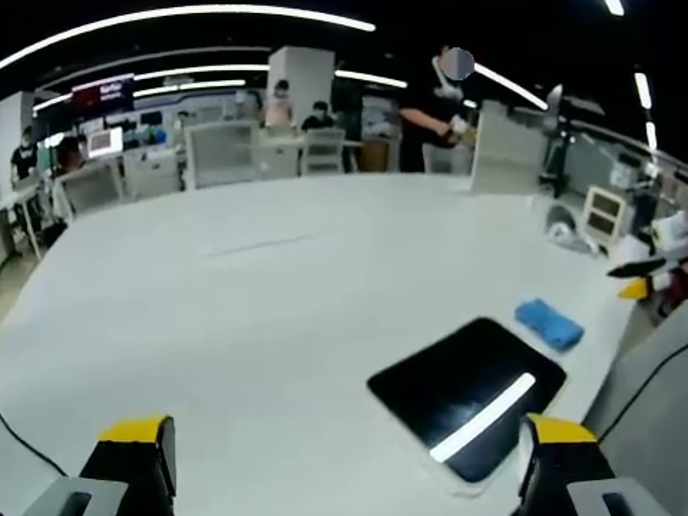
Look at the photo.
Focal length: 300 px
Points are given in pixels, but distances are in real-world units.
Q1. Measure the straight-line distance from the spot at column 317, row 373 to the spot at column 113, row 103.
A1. 2.9 m

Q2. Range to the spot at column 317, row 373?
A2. 0.3 m

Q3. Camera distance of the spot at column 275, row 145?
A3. 2.8 m

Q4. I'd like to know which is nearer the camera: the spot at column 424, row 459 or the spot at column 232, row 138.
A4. The spot at column 424, row 459

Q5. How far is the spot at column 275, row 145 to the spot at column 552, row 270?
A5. 2.7 m

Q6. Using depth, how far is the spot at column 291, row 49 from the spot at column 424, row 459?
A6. 5.5 m

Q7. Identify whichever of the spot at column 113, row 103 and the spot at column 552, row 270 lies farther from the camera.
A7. The spot at column 113, row 103

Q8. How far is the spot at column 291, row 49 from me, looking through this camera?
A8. 4.2 m

